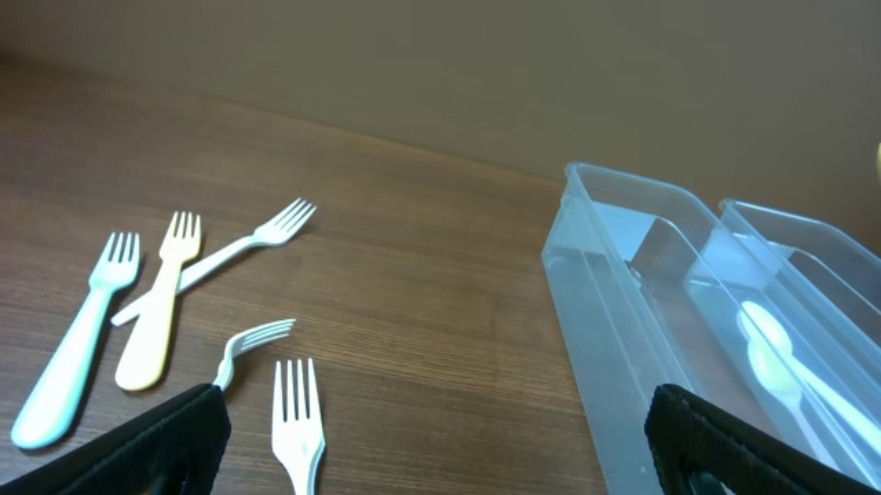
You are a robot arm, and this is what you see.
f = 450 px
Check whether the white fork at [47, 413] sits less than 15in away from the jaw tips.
Yes
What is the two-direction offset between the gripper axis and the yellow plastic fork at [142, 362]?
Left 6.6in, then down 3.7in
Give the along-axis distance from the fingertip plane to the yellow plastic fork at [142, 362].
4.9in
